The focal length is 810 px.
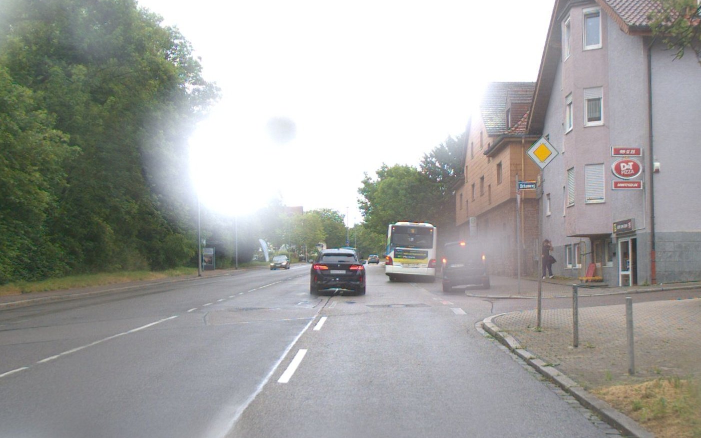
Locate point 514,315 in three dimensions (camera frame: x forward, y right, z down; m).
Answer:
(16.81, 3.45, 1.93)

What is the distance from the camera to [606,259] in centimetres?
3066

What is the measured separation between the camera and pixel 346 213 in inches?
1051

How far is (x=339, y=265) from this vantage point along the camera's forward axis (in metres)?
26.6

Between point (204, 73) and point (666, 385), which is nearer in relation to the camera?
point (666, 385)

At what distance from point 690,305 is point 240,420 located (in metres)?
12.7

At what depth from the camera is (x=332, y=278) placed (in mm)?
26483

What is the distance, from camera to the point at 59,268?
39740mm

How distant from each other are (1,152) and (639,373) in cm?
2575

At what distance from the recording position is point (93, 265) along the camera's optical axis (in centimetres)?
4578

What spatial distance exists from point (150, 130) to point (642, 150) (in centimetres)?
2741

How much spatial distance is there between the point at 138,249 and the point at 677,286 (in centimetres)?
4530

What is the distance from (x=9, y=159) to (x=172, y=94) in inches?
755

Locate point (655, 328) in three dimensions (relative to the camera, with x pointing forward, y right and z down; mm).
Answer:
(13357, 5121, 1750)

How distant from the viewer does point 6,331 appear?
611 inches

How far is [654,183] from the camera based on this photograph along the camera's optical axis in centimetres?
2594

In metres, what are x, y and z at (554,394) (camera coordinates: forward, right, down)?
(8.39, 2.15, 1.76)

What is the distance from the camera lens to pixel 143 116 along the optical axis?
42468 mm

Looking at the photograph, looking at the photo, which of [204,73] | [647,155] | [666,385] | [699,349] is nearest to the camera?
[666,385]

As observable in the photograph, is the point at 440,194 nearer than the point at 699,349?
No

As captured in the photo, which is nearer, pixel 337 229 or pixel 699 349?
pixel 699 349

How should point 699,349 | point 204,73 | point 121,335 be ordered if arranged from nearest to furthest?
point 699,349, point 121,335, point 204,73

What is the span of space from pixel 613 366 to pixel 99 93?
3492cm
